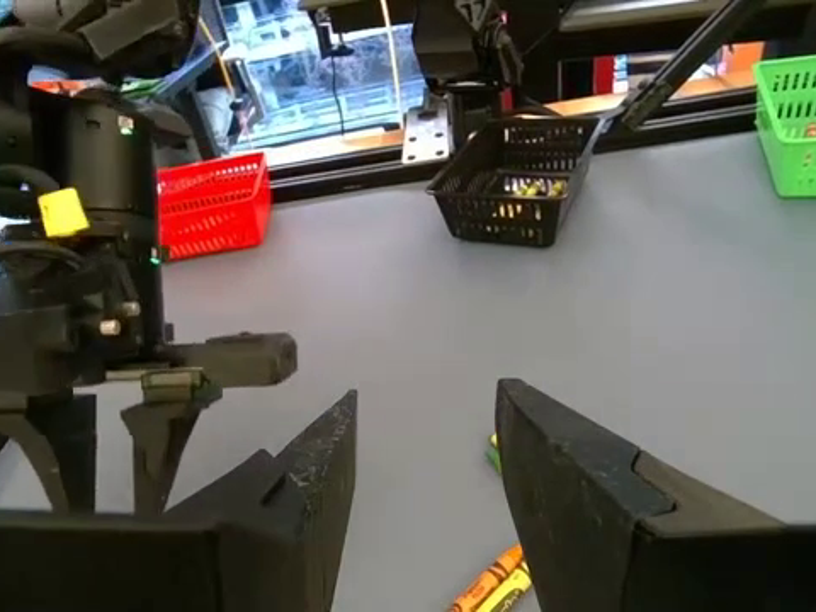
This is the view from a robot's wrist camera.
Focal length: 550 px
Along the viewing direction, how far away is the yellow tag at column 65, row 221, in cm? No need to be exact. ~22 centimetres
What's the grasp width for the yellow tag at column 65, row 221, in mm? ~16 millimetres
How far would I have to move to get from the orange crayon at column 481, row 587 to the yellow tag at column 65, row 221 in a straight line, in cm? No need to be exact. ~23 centimetres
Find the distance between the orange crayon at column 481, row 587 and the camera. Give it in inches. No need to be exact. ~9 inches
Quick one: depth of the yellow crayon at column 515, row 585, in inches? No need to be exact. ~9 inches
